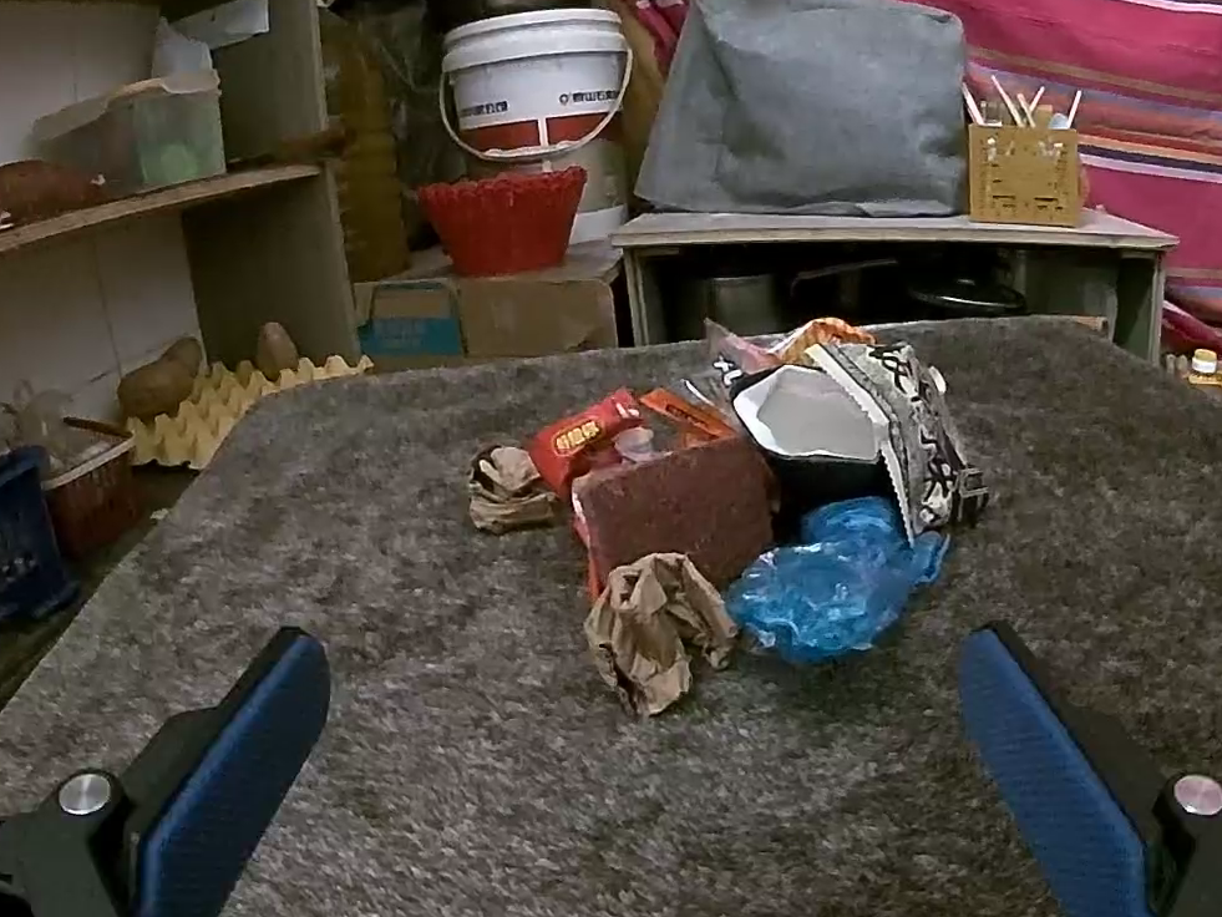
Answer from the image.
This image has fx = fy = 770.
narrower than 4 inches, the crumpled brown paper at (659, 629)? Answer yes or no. Yes.
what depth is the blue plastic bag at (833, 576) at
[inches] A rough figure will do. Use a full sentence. The blue plastic bag at (833, 576) is at a depth of 9 inches.
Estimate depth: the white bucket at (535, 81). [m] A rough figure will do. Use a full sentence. In this image, the depth of the white bucket at (535, 81) is roughly 1.08 metres.
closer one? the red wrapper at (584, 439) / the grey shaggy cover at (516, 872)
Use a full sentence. Between the red wrapper at (584, 439) and the grey shaggy cover at (516, 872), the one more in the foreground is the grey shaggy cover.
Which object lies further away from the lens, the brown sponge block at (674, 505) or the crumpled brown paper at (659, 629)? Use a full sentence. Of the brown sponge block at (674, 505) and the crumpled brown paper at (659, 629), the more distant from the viewpoint is the brown sponge block.
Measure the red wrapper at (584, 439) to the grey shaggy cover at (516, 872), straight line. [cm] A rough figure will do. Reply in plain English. Straight-line distance, the red wrapper at (584, 439) to the grey shaggy cover at (516, 872): 18 centimetres.
